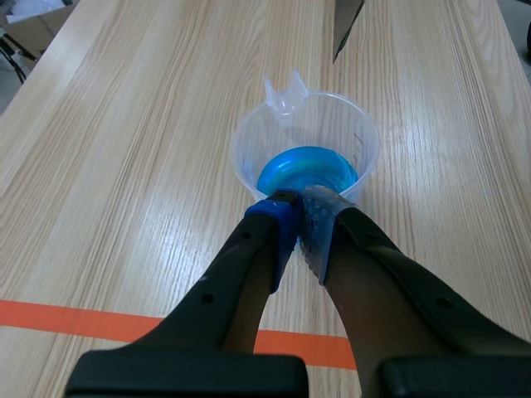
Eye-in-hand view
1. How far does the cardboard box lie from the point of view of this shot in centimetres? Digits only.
171.8
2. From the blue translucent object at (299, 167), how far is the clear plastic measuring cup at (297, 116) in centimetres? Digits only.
4.3
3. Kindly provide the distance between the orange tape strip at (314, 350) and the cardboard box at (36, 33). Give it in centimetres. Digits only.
220.6
